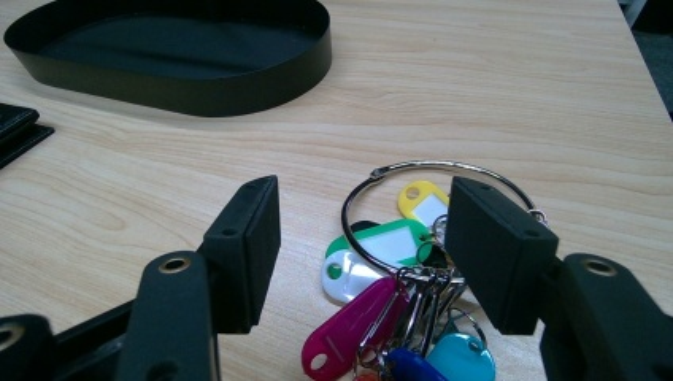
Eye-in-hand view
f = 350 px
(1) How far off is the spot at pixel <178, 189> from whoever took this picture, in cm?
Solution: roughly 19.5 cm
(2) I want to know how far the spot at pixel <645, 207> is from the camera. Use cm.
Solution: roughly 16.9 cm
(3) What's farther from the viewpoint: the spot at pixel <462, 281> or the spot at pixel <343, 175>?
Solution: the spot at pixel <343, 175>
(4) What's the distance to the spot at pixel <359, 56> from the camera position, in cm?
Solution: roughly 28.9 cm
